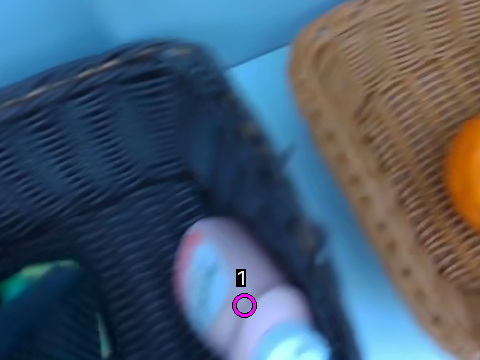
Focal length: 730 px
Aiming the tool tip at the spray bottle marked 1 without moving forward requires 1.3in left and 4.6in down.
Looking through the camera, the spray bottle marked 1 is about 11.8in away.
